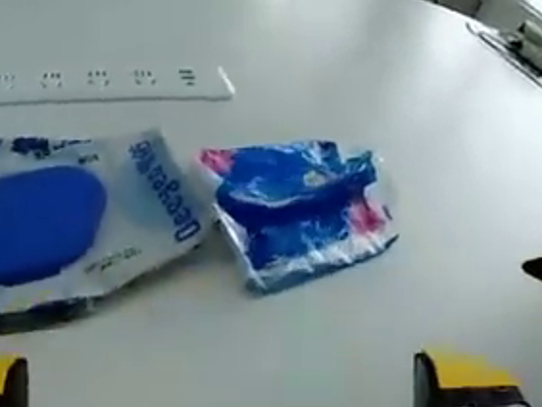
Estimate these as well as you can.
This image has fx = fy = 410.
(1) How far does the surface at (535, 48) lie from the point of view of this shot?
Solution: Approximately 1093 mm
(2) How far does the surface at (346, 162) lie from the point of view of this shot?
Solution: Approximately 287 mm
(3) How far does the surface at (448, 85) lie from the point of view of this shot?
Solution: Approximately 589 mm
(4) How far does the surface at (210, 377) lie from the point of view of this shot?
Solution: Approximately 188 mm
